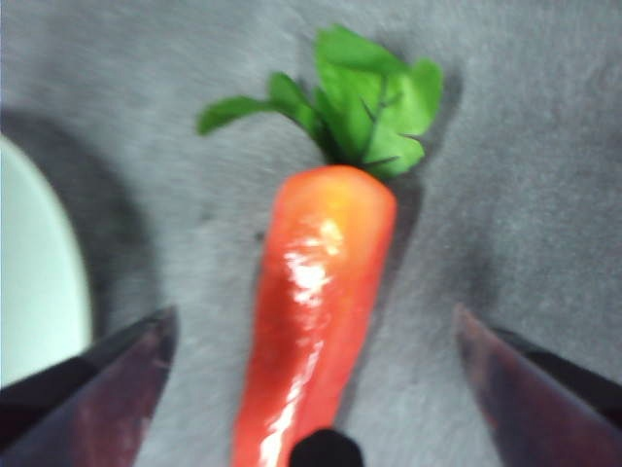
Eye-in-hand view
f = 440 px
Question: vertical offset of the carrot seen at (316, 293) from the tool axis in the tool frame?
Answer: Up: 1.1 centimeters

